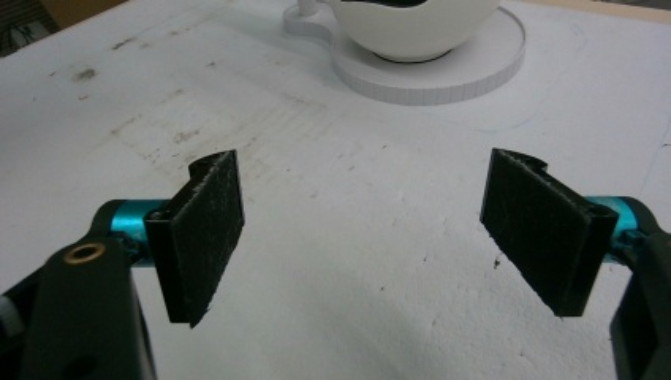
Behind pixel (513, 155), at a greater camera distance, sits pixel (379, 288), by 0.077 meters.
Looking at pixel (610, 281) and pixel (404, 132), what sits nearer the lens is pixel (610, 281).
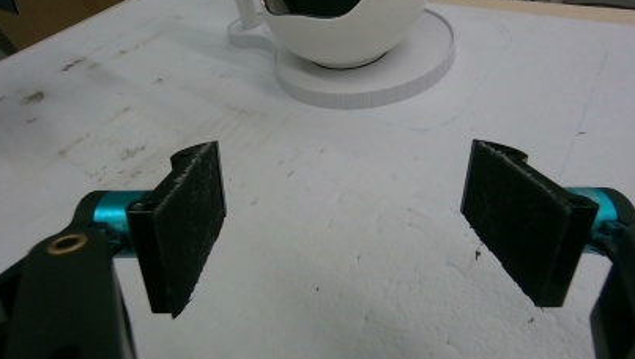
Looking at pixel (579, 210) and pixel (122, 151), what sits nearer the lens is pixel (579, 210).
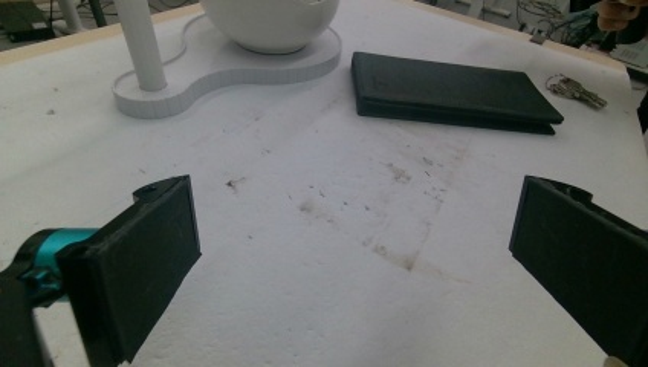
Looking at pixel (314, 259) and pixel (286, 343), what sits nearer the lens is pixel (286, 343).
